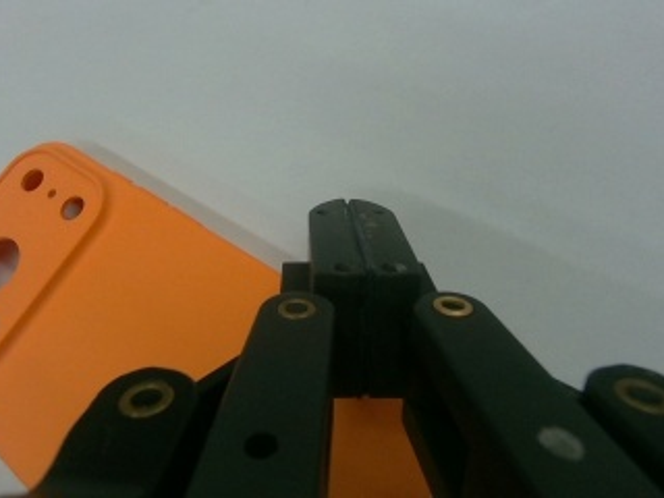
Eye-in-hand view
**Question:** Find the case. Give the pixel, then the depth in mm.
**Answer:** column 81, row 333, 111 mm

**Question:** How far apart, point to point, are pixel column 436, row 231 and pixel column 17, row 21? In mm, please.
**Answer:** 196 mm

